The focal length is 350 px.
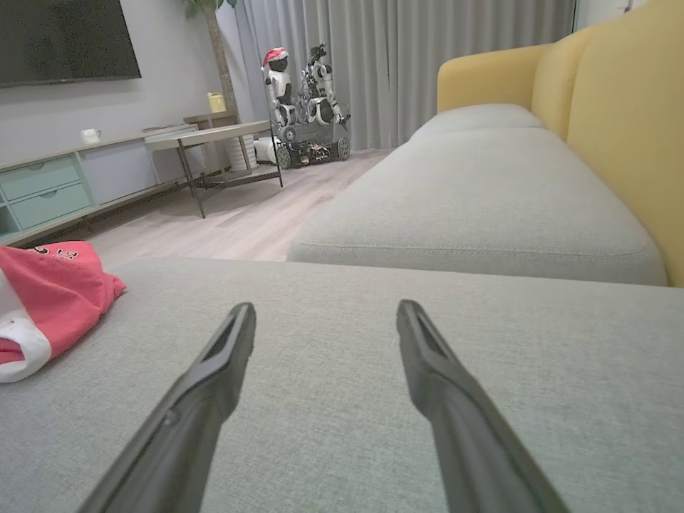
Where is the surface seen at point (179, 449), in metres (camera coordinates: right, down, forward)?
(-0.030, 0.035, 0.060)

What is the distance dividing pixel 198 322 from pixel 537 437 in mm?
271

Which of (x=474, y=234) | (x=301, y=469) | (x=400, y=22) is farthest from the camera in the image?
(x=400, y=22)

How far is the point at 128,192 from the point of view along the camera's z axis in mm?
2224

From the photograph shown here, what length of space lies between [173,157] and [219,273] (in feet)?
8.248

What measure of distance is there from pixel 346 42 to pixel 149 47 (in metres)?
1.734

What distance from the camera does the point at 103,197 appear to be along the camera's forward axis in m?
2.066

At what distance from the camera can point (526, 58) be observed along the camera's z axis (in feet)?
7.545

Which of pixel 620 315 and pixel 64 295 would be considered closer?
pixel 620 315

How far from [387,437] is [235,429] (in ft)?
0.290

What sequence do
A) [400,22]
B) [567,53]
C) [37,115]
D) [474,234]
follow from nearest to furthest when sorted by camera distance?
[474,234]
[567,53]
[37,115]
[400,22]

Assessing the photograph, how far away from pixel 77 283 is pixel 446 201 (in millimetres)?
529

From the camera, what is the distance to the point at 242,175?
312.4cm

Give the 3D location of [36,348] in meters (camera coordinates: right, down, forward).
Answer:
(-0.254, 0.075, 0.266)

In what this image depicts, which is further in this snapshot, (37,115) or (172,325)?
(37,115)

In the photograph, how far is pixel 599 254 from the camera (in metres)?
0.460

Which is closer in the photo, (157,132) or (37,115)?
(37,115)

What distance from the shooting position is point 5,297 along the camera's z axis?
0.931 feet

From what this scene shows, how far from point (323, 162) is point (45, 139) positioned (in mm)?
2086

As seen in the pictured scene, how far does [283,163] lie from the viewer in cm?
332.6

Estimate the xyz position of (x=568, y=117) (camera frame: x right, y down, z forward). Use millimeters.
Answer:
(812, -497, 1335)

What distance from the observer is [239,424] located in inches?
7.83

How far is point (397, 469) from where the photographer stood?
0.537 feet
